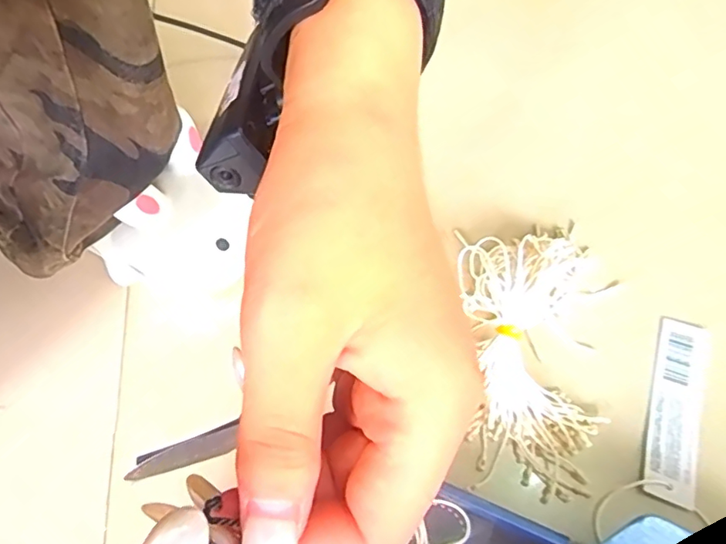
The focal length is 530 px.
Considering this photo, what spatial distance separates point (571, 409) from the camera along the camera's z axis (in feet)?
1.12

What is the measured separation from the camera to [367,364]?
117 millimetres

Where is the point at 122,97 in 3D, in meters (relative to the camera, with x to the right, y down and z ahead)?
(-0.099, -0.072, 0.211)

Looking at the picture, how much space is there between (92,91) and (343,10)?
137 millimetres

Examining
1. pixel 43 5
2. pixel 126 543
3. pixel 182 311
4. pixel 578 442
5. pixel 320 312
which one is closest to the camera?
pixel 320 312

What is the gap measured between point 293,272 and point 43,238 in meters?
0.26

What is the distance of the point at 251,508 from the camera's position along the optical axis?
11.1cm

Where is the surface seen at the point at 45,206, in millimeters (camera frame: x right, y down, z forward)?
(-182, -38, 290)

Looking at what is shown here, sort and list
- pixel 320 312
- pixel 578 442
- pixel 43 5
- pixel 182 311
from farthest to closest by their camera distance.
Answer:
1. pixel 182 311
2. pixel 578 442
3. pixel 43 5
4. pixel 320 312

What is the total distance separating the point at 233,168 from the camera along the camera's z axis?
7.51 inches

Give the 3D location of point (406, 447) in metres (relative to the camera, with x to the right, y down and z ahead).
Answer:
(0.009, 0.037, 0.114)

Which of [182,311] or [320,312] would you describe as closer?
[320,312]

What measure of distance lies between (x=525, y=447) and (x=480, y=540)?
0.212ft

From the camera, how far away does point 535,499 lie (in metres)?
0.32

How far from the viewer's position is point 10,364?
35.4 cm

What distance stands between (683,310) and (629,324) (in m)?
0.04

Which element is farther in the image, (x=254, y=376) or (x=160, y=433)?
(x=160, y=433)

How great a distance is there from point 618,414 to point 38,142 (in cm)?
37.9

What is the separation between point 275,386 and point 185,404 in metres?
0.27

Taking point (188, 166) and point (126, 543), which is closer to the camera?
point (126, 543)

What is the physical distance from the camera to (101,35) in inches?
7.18

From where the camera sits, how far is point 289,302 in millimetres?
107

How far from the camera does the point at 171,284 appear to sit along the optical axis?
368 millimetres
